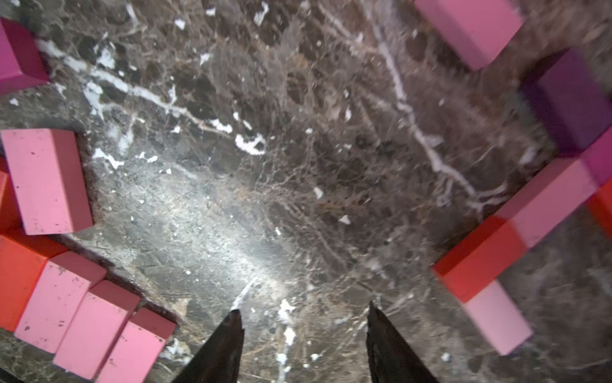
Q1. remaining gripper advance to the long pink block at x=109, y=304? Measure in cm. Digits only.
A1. 3.7

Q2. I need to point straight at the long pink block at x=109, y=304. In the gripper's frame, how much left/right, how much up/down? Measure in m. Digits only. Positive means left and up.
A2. (+0.133, -0.039)

